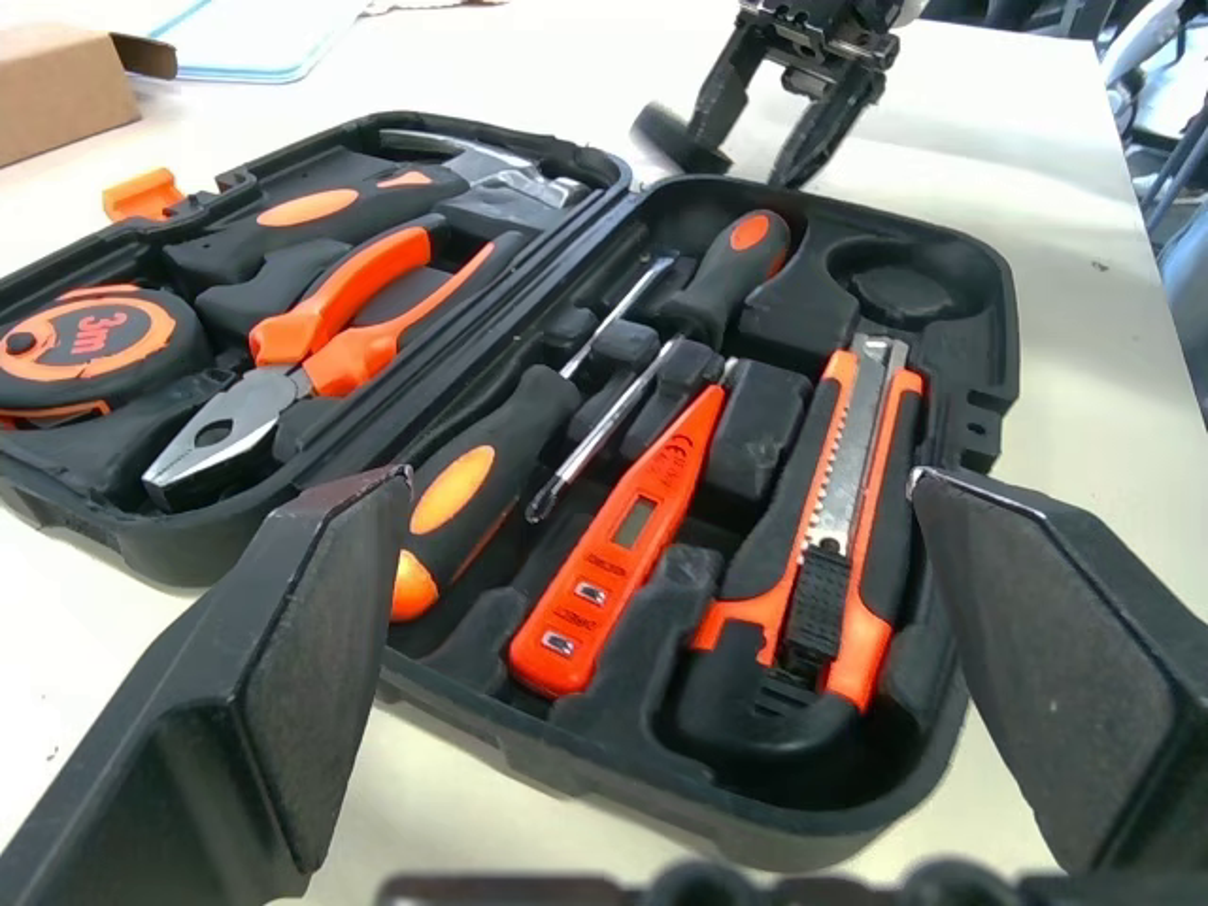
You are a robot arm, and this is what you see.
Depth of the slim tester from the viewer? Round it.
Roughly 17 centimeters
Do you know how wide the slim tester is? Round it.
Roughly 2 centimeters
